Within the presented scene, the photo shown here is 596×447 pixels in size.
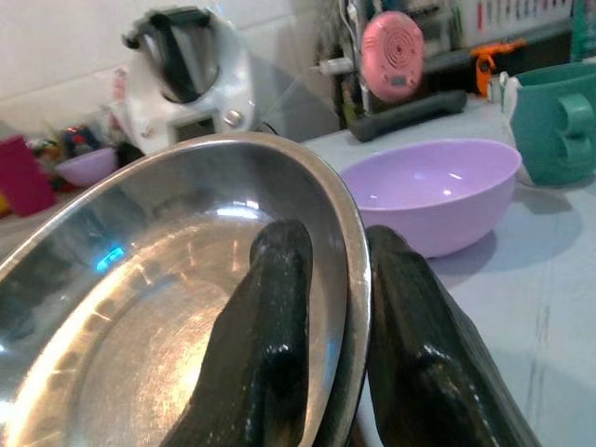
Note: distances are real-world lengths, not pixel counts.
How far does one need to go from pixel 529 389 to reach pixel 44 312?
231 millimetres

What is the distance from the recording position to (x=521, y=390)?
183 mm

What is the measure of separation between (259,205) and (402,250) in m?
0.09

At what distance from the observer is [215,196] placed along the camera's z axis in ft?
0.57

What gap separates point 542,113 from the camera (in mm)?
291

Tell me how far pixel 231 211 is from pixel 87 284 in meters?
0.08

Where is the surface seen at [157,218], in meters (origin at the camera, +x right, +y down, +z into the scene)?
(-0.068, 0.000, 0.182)

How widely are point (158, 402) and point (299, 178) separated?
92 mm

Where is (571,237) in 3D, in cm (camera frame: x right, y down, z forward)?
(20.0, 1.3, 27.6)

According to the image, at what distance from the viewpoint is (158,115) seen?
81.9 centimetres

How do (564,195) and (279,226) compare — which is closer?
(279,226)

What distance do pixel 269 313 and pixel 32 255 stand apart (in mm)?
153

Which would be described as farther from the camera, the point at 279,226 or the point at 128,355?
the point at 128,355

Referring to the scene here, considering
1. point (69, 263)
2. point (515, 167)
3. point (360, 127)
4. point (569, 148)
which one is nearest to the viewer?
point (69, 263)

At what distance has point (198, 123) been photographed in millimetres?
800

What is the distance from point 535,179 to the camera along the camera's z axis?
1.052 ft

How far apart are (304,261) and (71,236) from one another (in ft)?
0.47

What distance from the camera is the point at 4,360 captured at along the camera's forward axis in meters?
0.16

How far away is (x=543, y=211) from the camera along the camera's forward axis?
31.2cm

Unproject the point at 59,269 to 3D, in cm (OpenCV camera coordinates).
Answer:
(-11.1, 2.3, 17.4)

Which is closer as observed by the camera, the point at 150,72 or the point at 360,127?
the point at 360,127

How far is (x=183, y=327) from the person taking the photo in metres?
0.15

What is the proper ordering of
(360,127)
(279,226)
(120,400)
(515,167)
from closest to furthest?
(279,226) → (120,400) → (515,167) → (360,127)
